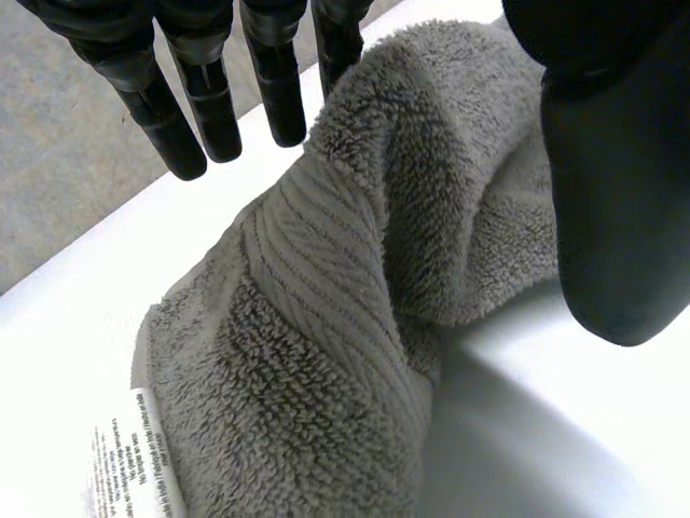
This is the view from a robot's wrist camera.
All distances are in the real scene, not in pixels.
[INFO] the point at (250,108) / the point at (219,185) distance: 222 mm
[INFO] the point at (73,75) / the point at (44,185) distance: 168 mm
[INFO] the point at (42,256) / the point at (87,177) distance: 145 mm
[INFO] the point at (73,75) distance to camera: 602 mm
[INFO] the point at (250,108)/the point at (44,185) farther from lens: the point at (250,108)
